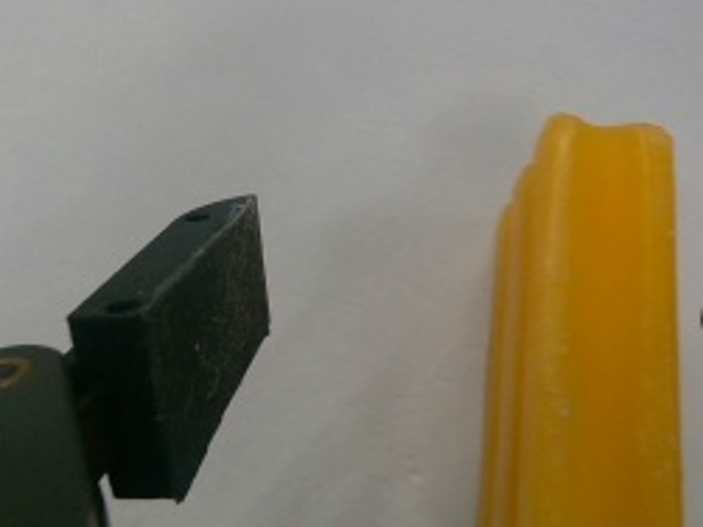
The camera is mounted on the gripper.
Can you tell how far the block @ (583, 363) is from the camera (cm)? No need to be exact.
11

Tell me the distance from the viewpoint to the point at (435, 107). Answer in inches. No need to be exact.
8

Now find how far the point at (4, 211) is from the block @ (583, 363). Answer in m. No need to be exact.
0.18

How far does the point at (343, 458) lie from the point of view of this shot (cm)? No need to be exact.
17

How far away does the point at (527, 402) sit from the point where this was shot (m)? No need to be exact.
0.11

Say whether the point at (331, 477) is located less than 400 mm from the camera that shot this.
yep

